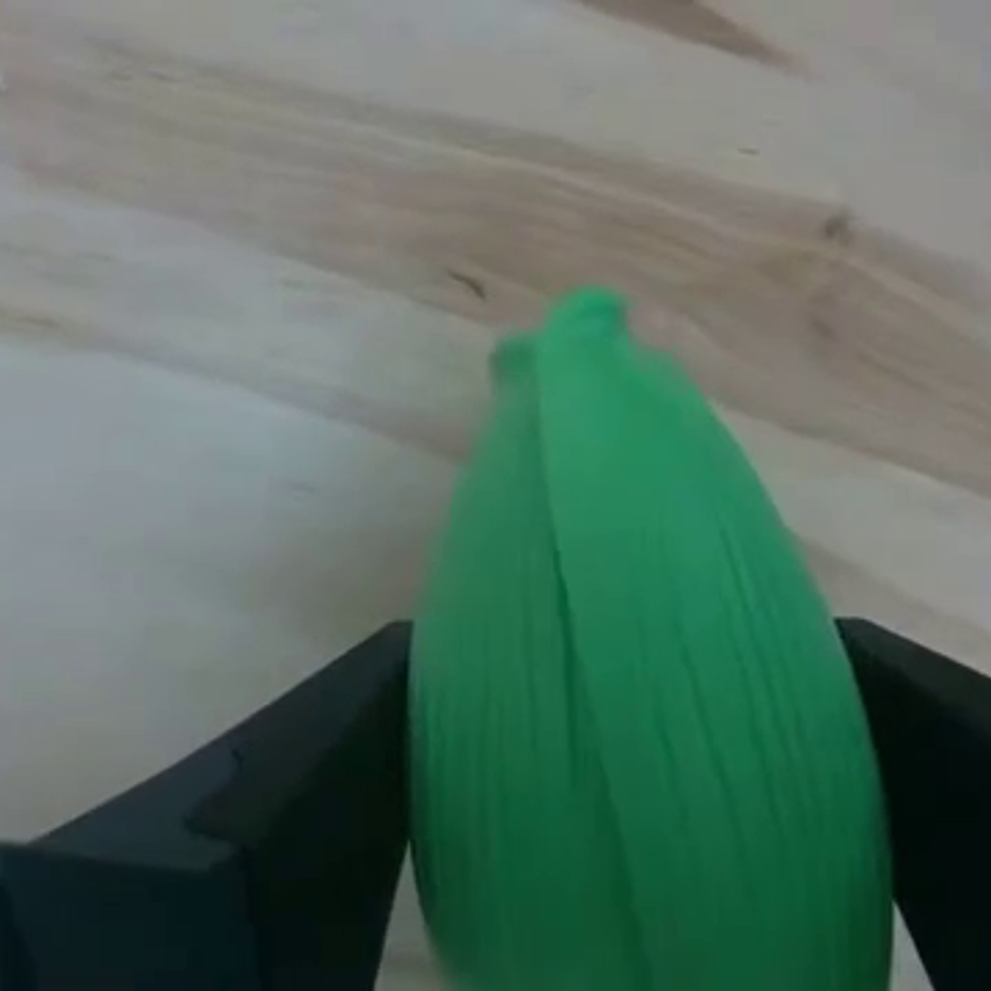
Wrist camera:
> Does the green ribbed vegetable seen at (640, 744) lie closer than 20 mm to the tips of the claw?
nope
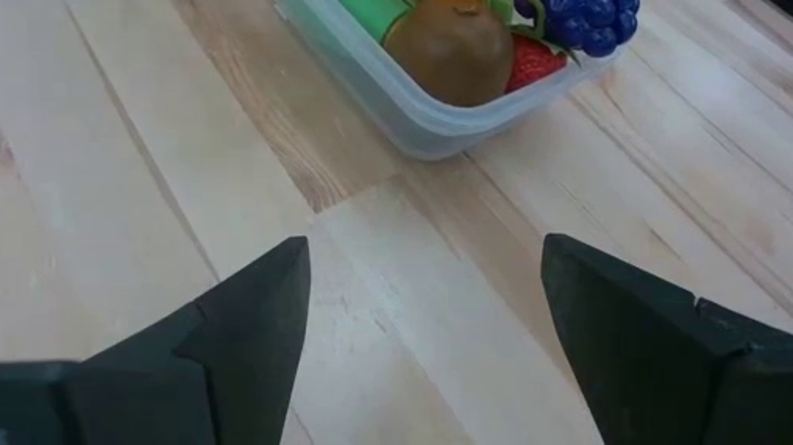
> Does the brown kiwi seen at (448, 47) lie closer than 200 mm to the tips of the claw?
yep
